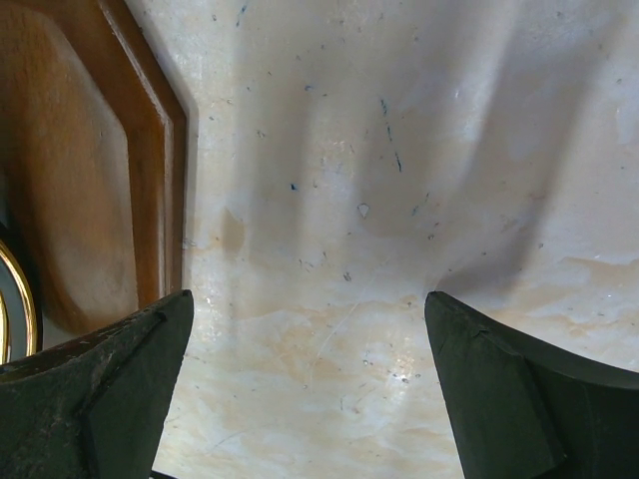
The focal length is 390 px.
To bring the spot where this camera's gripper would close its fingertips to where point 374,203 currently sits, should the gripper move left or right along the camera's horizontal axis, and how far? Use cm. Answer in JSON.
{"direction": "right", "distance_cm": 2.3}

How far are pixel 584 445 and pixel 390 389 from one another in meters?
0.134

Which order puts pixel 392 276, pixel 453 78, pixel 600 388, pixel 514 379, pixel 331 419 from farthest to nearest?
pixel 331 419
pixel 392 276
pixel 453 78
pixel 514 379
pixel 600 388

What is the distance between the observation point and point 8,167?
0.480ft

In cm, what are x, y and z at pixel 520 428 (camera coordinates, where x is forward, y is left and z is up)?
(8.3, -4.3, -4.0)

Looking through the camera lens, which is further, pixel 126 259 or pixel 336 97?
pixel 126 259

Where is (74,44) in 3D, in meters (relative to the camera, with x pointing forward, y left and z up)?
(0.113, 0.072, 0.058)

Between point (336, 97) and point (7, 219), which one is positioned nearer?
point (336, 97)

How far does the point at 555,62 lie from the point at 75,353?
0.449ft

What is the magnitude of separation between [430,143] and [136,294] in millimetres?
139

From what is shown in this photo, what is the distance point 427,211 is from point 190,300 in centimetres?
9.4

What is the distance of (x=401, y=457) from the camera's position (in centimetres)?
22.5

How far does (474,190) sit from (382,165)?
0.030m

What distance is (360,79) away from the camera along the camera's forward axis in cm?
11.4

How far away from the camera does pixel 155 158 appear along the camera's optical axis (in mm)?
136

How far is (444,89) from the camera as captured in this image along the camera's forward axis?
0.110m

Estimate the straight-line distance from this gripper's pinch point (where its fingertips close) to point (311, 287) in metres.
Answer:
0.018

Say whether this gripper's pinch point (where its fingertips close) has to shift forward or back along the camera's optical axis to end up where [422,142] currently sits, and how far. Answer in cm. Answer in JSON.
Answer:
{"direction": "back", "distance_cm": 2.9}

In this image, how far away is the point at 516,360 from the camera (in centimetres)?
8.5

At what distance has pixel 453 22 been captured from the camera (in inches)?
3.97

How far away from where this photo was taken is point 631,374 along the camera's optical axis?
73mm

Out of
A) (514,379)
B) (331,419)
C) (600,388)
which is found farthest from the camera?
(331,419)

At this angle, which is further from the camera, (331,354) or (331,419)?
(331,419)

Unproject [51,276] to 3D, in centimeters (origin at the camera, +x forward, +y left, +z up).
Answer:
(17.9, 12.4, -1.6)

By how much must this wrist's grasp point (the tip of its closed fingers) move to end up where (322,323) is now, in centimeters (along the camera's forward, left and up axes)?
(2.9, -0.5, -1.7)

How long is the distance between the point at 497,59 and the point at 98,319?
200mm

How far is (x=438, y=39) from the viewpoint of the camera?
0.104 metres
